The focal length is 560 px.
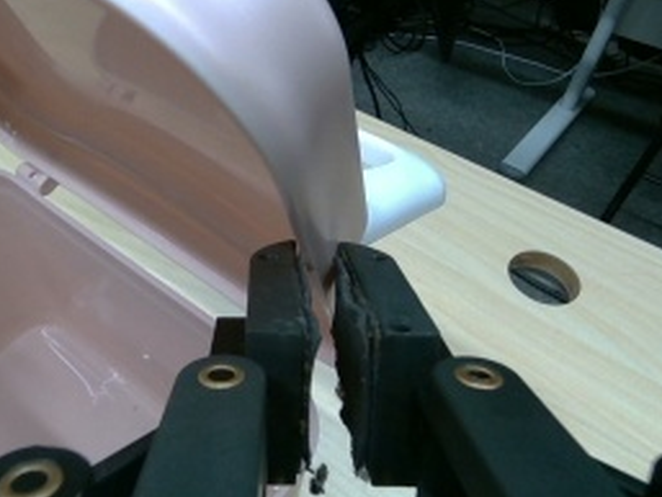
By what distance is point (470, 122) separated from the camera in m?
1.627

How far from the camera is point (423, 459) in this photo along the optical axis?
77 mm

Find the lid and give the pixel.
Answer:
(148, 88)

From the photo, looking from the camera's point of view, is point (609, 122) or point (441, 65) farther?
point (441, 65)

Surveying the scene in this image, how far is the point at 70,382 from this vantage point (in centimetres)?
31.6

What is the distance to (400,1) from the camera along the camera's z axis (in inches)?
74.97

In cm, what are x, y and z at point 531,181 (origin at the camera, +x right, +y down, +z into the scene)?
(50.1, -16.9, 147.9)

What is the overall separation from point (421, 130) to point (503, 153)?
22.4 centimetres

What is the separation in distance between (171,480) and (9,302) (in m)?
0.312

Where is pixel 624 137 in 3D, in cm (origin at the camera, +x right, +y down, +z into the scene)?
(79.8, -30.4, 163.4)

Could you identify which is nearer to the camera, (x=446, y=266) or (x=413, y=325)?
(x=413, y=325)

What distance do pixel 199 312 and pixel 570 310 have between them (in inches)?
11.04

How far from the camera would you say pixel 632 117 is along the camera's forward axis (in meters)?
1.705

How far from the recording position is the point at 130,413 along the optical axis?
1.010ft

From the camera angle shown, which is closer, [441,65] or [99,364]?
[99,364]

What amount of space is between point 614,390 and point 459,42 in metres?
1.761

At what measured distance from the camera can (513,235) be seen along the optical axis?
0.440 m

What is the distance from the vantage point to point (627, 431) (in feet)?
1.118
